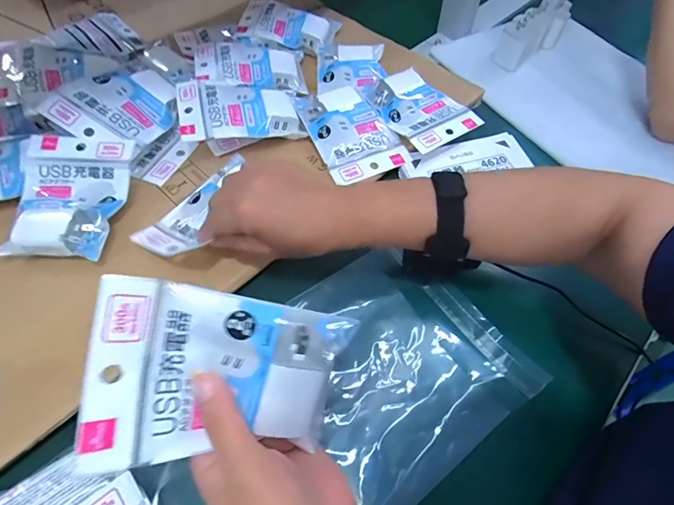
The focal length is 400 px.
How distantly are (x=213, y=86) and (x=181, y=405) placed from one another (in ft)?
1.19

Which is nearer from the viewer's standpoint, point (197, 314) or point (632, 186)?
point (197, 314)

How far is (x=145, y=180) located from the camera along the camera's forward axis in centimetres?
44.6

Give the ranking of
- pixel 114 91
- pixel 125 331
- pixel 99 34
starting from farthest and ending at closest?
pixel 99 34 > pixel 114 91 > pixel 125 331

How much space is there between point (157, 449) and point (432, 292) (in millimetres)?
257

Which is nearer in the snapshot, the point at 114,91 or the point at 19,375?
the point at 19,375

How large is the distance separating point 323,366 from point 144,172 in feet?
1.09

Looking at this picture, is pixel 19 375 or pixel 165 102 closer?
pixel 19 375

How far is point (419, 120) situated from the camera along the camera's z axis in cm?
46.2

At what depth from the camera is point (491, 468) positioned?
0.30 meters

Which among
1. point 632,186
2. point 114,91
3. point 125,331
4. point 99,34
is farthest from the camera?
point 99,34

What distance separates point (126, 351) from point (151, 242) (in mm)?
183

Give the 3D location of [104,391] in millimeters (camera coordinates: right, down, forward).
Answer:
(-115, 70, 210)

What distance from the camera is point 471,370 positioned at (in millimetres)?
342

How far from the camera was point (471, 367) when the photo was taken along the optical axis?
0.34m

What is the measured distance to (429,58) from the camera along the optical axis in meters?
0.58

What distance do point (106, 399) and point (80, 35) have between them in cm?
53.1

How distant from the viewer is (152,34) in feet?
2.62

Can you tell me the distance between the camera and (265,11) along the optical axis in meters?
0.57

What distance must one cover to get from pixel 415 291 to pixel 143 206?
288 millimetres

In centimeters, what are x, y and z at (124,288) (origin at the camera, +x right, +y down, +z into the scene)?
(-10.7, 1.8, 21.2)

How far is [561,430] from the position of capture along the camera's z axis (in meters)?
0.29

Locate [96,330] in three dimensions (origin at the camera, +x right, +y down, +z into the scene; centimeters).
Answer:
(-11.8, 3.9, 20.8)
